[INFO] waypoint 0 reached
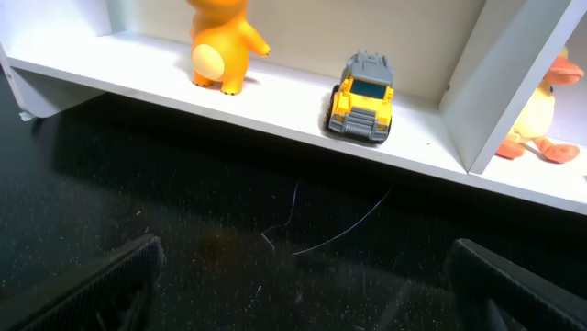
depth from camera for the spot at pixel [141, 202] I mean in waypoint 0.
31.3 cm.

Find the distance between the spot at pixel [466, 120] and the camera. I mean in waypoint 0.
32.2 cm.

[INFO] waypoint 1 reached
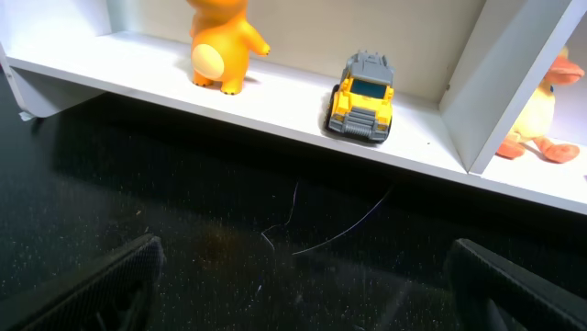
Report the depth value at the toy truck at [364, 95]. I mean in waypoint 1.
27.6 cm.

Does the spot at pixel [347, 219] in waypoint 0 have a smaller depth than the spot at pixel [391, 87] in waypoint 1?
Nope.

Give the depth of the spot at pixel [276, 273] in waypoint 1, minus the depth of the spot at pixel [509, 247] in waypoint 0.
-7.3 cm.

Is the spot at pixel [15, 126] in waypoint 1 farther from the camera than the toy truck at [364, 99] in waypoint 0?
Yep.

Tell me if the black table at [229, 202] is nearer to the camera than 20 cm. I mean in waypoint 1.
Nope.

